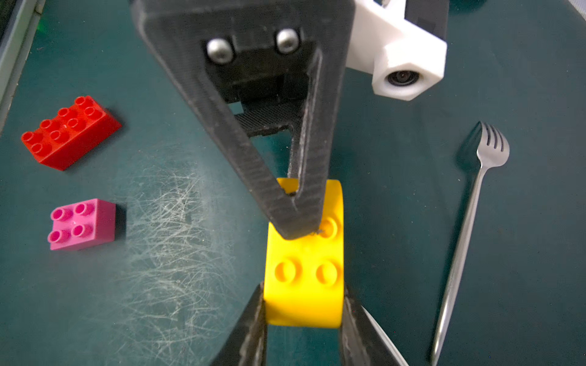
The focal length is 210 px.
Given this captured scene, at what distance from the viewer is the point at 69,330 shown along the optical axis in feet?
0.513

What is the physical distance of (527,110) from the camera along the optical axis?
23.6 centimetres

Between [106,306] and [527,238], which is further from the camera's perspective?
[527,238]

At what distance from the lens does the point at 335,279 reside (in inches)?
3.28

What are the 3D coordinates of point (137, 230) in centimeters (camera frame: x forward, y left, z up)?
(18.1, 14.1, -4.2)

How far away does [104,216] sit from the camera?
17.2 cm

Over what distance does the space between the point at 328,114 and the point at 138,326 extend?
0.204 meters

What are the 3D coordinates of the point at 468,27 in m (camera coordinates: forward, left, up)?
(0.278, -0.232, 0.193)

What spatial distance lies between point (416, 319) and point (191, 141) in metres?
0.253

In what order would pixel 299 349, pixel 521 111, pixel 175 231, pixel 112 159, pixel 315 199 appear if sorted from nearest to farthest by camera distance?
pixel 315 199
pixel 299 349
pixel 175 231
pixel 112 159
pixel 521 111

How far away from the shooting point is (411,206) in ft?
0.642

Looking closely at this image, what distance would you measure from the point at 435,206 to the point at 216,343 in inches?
8.55

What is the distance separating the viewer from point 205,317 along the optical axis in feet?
0.529

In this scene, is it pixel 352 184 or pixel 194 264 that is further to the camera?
pixel 352 184

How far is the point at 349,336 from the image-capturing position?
7.7 centimetres

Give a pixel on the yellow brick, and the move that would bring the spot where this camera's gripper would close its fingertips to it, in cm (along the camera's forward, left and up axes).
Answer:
[304, 279], offset (-1.1, -0.2, 1.2)

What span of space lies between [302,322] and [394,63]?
0.099 metres

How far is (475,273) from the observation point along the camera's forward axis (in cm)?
17.8
